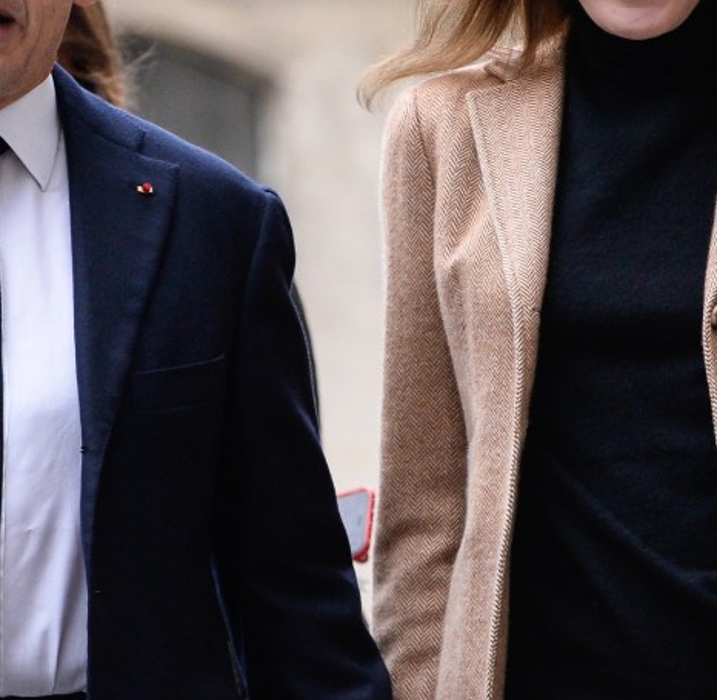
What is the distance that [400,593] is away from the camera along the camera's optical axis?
7.73m

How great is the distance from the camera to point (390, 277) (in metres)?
7.79

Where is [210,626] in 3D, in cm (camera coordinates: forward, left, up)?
(715, 19, -35)

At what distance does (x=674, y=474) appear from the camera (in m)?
7.20

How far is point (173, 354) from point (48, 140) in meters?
0.37

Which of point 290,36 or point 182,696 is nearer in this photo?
point 182,696

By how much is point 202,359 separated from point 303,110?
718 inches

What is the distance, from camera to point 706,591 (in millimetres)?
7149

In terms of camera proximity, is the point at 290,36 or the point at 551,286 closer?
the point at 551,286

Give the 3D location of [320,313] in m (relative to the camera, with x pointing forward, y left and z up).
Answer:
(25.13, 0.17, 0.16)

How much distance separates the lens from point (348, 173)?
25.4 meters

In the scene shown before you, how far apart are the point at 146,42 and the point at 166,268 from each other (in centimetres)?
1780

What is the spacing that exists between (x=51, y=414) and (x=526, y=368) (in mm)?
683

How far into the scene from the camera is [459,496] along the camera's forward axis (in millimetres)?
7699

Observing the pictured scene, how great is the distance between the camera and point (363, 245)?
25.3 metres

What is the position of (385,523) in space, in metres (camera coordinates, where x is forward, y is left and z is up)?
(7.75, -0.04, -0.24)

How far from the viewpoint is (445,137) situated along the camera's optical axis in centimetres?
773

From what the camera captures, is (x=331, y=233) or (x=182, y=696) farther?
(x=331, y=233)

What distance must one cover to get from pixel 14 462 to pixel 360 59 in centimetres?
1857

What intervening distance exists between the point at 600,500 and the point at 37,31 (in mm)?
941

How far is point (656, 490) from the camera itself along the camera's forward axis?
283 inches
